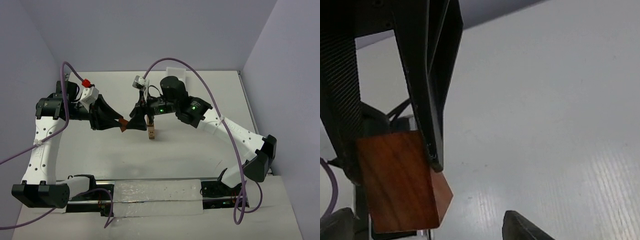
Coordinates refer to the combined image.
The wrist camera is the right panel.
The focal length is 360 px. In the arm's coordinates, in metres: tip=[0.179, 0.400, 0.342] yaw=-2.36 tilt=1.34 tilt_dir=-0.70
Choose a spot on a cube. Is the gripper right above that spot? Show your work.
Cube: at (400, 181)
Going straight down, the gripper lands at: (426, 217)
Gap right in the image ≈ -0.006 m
Gap up in the image ≈ 0.011 m
Image right, in the arm's axes = (cos(yaw), sin(yaw)) = (cos(-2.36), sin(-2.36)) = (-0.710, -0.704)
Image up, in the arm's axes = (-sin(yaw), cos(yaw)) = (0.704, -0.710)
Move = gap right · image right + gap up · image up = -0.006 · (-0.710, -0.704) + 0.011 · (0.704, -0.710) = (0.012, -0.004) m
Target = tip + move = (0.179, 0.400) + (0.012, -0.004) = (0.191, 0.396) m
Distance to move = √(0.012² + (-0.004)²) = 0.013 m
Lined up (within 0.02 m)? 0.013 < 0.02, so yes
